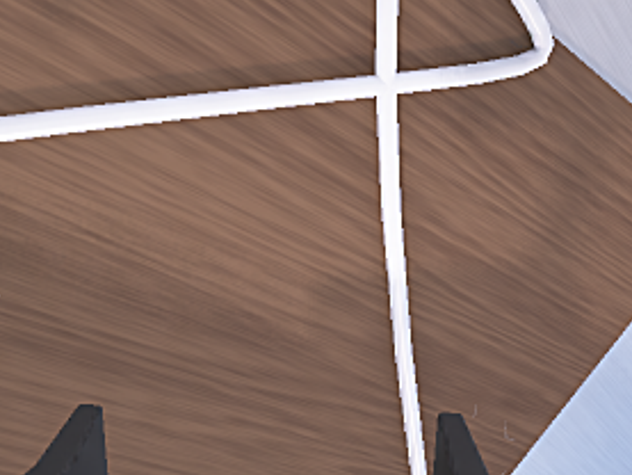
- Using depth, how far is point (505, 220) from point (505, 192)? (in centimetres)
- 1 centimetre
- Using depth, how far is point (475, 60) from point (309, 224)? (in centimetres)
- 7 centimetres
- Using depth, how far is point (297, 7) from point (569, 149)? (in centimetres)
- 11 centimetres
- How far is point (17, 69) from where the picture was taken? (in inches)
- 7 inches
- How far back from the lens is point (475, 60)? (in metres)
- 0.21 metres
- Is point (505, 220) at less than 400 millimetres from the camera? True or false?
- true
